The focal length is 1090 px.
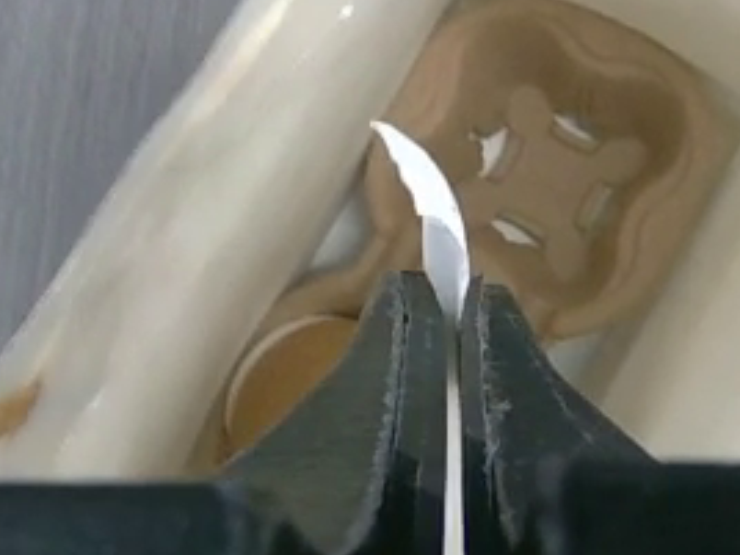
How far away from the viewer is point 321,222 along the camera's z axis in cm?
39.3

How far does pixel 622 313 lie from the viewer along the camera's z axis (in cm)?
34.7

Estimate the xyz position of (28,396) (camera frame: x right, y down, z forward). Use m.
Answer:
(-0.044, 0.015, 0.147)

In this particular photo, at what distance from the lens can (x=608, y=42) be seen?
0.350 m

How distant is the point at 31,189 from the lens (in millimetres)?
409

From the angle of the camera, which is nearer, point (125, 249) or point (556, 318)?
point (125, 249)

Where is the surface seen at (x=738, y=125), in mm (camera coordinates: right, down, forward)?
(122, -50, 347)

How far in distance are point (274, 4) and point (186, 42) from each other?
274 mm

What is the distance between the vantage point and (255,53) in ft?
0.478

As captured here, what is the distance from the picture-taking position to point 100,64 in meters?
0.407

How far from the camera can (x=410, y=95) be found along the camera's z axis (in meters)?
0.369

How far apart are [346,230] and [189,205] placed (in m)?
0.232

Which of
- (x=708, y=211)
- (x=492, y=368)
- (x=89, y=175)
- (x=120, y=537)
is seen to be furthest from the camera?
(x=89, y=175)

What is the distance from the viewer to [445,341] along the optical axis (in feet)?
0.407

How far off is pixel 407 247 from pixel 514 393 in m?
0.288

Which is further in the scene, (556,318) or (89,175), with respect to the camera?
(89,175)

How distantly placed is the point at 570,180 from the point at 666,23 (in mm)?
87

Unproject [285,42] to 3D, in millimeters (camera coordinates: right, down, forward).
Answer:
(-12, -34, 156)

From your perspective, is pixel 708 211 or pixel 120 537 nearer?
pixel 120 537

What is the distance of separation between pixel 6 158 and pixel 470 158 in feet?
0.560

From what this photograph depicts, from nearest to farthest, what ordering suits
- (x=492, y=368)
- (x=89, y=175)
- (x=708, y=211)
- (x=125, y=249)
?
1. (x=492, y=368)
2. (x=125, y=249)
3. (x=708, y=211)
4. (x=89, y=175)

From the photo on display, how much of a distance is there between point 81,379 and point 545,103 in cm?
25.6

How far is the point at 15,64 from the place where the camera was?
40.9cm
